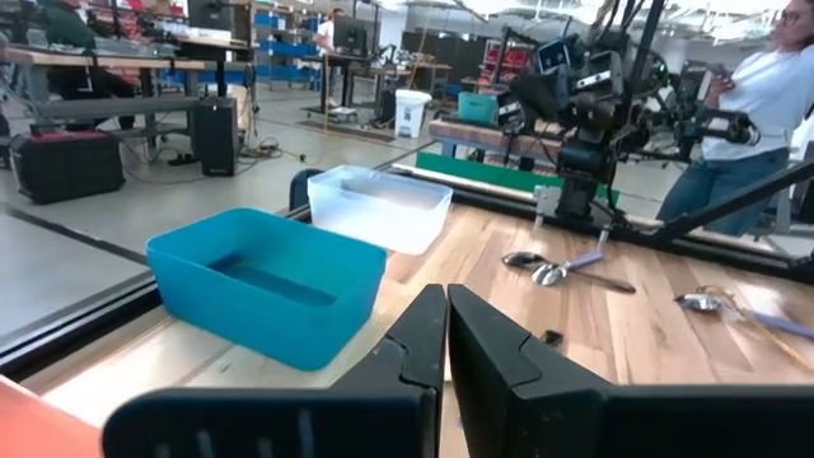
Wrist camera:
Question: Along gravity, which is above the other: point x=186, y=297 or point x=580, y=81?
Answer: point x=580, y=81

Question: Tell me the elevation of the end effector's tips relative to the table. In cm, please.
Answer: 18.6 centimetres

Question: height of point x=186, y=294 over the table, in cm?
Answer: 3.2 centimetres

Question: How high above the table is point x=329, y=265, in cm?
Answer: 2.4 centimetres

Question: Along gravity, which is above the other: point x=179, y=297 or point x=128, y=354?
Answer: point x=179, y=297

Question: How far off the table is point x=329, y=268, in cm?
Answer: 2.0 centimetres

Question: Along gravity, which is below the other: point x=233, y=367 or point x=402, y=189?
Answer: point x=233, y=367

